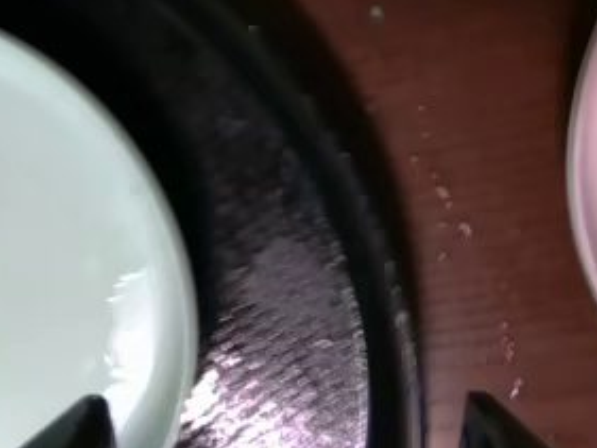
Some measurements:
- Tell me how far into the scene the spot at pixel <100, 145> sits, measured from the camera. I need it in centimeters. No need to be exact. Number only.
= 21
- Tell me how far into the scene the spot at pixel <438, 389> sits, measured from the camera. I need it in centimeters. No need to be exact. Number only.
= 22
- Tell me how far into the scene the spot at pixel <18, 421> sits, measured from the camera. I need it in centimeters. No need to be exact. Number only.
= 23
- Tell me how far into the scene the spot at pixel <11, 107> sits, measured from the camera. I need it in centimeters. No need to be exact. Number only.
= 20
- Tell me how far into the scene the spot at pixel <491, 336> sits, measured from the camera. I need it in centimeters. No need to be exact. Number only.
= 22
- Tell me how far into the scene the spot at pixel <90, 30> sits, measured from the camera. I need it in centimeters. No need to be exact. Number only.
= 20
